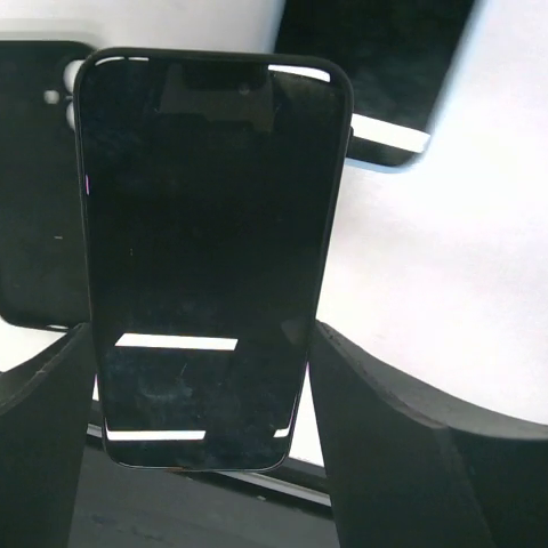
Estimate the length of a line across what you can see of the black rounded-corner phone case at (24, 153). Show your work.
Real span ≈ 15.4 cm
Endpoints: (23, 325), (26, 41)
Span in the image = √((26 - 23)² + (325 - 41)²) = 284 px
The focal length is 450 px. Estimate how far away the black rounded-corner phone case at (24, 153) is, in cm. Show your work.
Distance from the camera = focal length · real span / span in the image = 450 · 15.4 / 284 = 24.4 cm
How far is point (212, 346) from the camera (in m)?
0.15
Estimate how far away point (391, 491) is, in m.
0.08
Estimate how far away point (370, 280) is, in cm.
22.8
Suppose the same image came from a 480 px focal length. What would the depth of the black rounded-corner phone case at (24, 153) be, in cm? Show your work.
Distance from the camera = focal length · real span / span in the image = 480 · 15.4 / 284 = 26.0 cm
